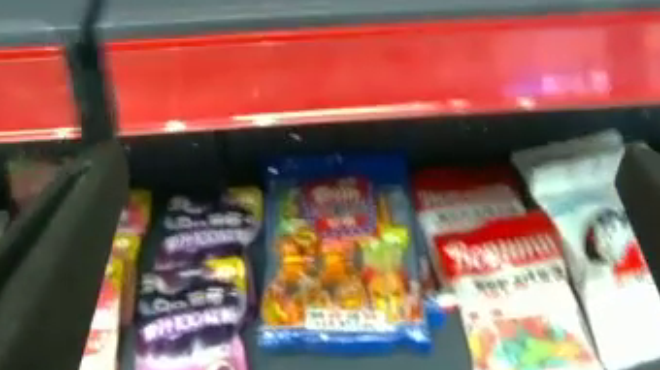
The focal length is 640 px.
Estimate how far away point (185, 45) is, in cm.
25.8
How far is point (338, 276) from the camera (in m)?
0.617
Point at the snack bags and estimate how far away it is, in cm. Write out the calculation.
Pixel: (340, 260)
Endpoints: (266, 253), (422, 253)
Span in the image = 422 - 266 = 156 px
Actual span: about 15.5 cm
Depth = focal length * actual span / span in the image = 640 * 15.5 / 156 = 63.6 cm
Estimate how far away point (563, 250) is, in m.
0.635
